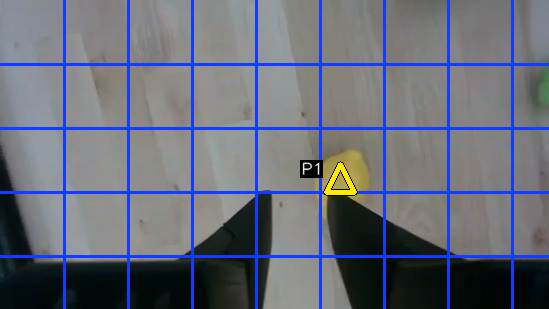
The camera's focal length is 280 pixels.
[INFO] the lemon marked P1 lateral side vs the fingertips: right
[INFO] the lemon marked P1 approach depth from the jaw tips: 9.7cm
